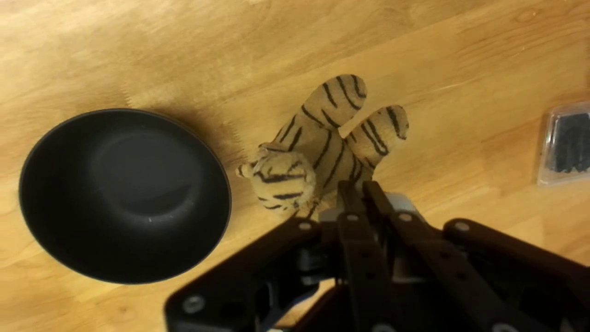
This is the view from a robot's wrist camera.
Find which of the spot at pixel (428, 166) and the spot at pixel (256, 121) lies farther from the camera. The spot at pixel (428, 166)
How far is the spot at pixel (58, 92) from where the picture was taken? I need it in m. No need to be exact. About 0.32 m
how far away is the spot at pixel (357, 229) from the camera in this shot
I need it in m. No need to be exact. About 0.12 m
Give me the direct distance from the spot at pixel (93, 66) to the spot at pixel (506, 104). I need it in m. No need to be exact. About 0.45 m
